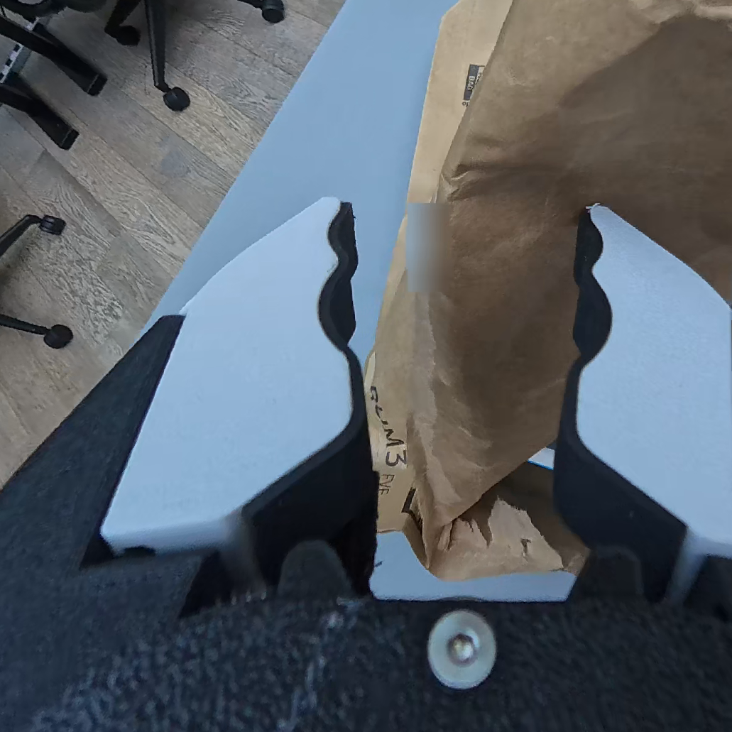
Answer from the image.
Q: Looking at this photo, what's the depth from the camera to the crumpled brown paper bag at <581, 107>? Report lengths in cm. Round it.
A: 9 cm
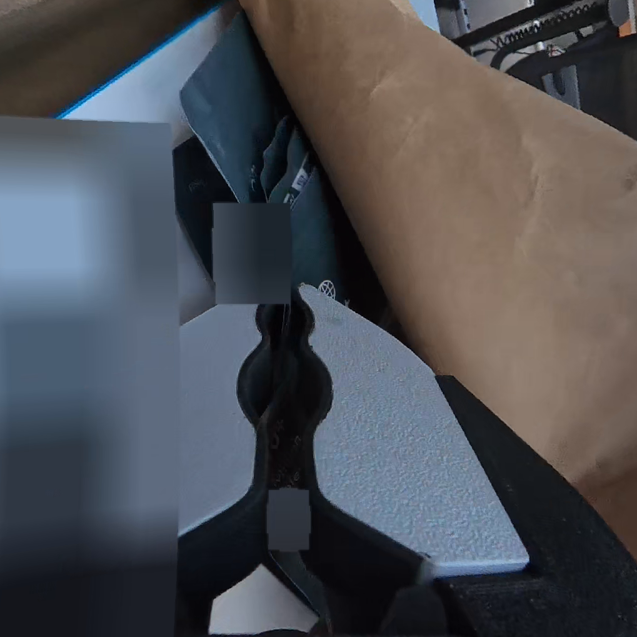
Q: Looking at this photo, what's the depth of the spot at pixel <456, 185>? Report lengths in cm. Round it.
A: 14 cm
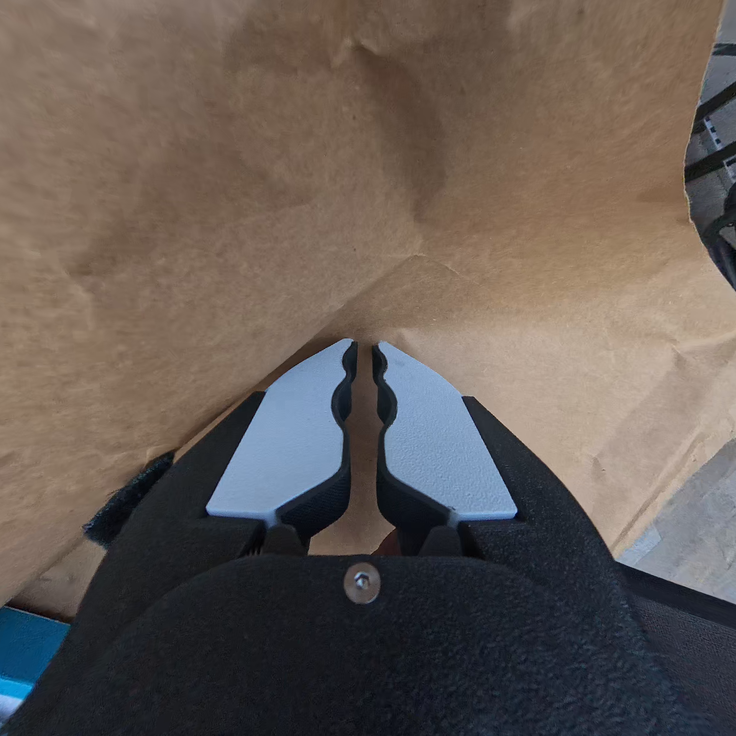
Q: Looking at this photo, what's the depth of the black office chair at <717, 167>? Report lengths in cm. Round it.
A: 144 cm
